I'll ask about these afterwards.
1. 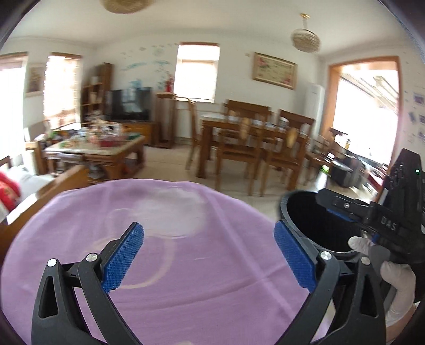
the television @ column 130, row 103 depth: 3.06m.
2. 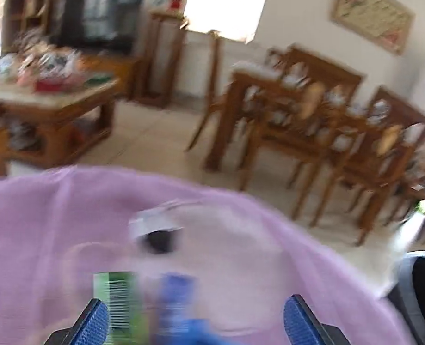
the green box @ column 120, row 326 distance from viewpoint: 0.16m.
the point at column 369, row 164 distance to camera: 1.68m.
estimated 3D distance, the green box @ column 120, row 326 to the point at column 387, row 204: 3.24m.
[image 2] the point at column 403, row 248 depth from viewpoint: 2.04m.
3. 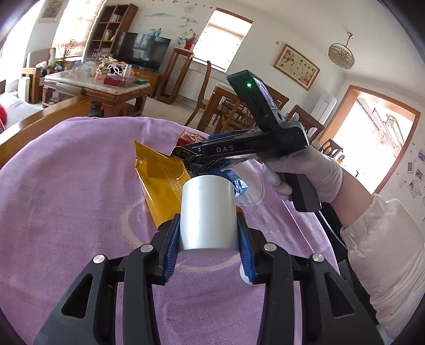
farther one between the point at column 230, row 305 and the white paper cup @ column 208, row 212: The point at column 230, row 305.
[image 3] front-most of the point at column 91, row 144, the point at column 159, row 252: The point at column 159, row 252.
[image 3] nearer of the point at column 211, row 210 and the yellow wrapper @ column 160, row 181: The point at column 211, row 210.
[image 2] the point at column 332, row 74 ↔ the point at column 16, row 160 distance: 1.97m.
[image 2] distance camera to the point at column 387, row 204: 2.71m.
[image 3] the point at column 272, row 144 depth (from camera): 0.17m.
